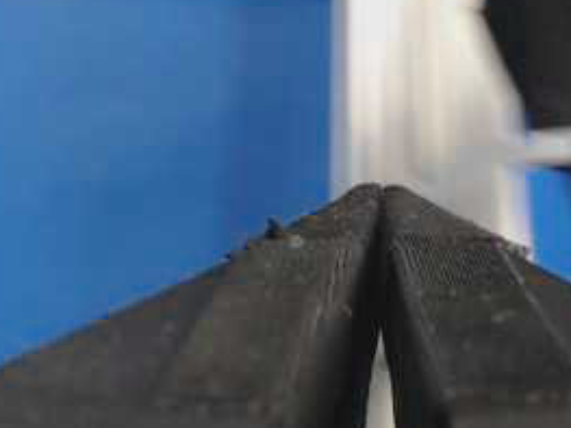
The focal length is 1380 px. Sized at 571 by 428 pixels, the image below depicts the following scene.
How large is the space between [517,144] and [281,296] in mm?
95

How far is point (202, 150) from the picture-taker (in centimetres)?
27.1

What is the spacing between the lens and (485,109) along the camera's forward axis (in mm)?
252

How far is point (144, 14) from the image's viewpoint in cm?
29.1

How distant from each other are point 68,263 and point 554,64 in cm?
10.6

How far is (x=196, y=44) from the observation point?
0.287 metres

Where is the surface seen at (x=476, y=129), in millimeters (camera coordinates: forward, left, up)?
(251, -35, 15)

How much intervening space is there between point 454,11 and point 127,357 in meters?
0.190

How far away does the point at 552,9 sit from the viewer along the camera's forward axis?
18.0 centimetres

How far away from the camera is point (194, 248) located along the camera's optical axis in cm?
25.7

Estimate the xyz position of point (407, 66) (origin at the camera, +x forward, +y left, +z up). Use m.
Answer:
(0.261, -0.023, 0.028)

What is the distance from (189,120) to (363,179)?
47mm

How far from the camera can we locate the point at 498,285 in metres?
0.106

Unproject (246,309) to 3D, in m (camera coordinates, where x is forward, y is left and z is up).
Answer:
(0.100, 0.003, -0.007)

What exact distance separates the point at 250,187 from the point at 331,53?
4.0 cm

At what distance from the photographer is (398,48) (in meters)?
0.263

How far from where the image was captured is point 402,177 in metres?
0.245
